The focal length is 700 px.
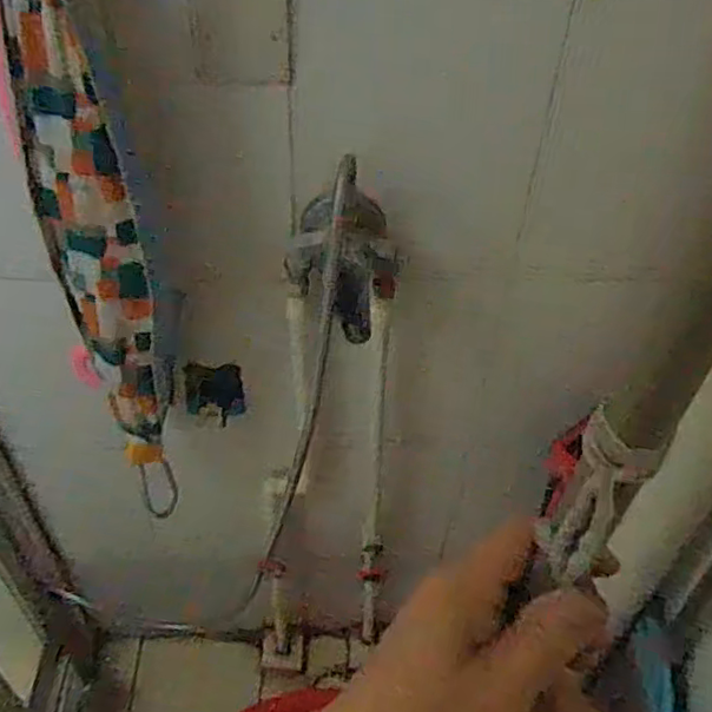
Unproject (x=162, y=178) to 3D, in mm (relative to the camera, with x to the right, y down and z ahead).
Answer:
(-177, -164, 622)

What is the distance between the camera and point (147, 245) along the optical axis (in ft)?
2.141

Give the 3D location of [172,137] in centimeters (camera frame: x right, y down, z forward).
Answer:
(-16.4, -19.7, 60.3)

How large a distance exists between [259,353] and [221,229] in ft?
0.721

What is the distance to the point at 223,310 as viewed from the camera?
79.7cm

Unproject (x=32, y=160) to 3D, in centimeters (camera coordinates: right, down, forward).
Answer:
(-27.8, -17.0, 58.2)

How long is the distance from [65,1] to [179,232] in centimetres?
24.2

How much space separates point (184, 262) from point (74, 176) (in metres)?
0.161

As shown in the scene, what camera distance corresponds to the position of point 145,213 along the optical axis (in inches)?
24.66

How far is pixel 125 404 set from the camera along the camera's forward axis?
0.757 meters

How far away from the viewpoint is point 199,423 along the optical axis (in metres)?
0.884

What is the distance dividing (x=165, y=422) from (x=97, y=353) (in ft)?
0.436

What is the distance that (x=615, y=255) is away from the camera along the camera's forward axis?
33.61 inches

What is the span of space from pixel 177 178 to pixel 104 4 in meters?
0.169

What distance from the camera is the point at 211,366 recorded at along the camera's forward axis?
2.758ft

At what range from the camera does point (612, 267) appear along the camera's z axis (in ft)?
2.858

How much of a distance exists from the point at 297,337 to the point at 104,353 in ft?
0.665

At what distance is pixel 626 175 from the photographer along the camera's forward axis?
0.827 meters
